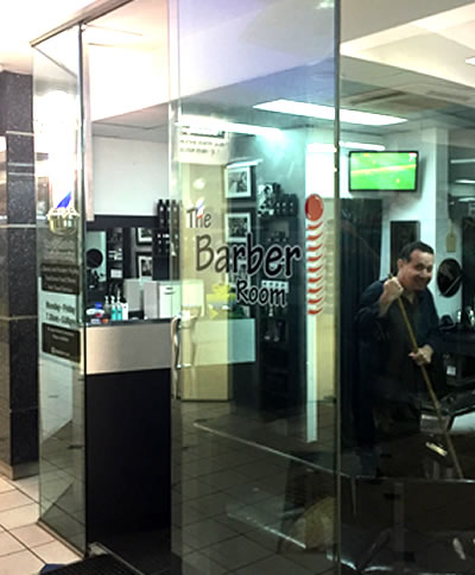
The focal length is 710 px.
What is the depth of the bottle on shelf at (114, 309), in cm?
525.0
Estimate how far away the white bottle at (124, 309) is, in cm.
568.0
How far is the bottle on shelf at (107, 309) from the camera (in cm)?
547.5
